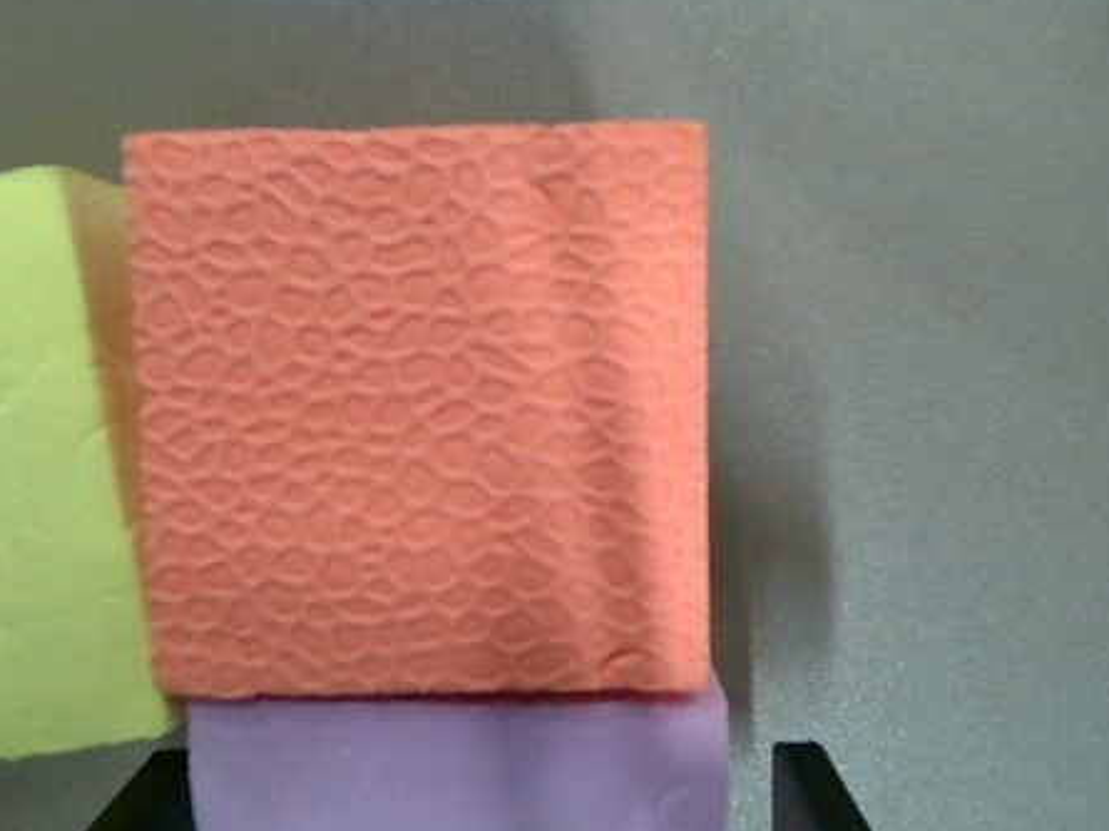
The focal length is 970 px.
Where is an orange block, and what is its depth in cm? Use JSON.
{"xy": [418, 342], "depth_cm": 10.0}
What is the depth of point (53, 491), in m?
0.104
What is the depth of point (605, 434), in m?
0.099
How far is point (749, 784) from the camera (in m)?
0.167
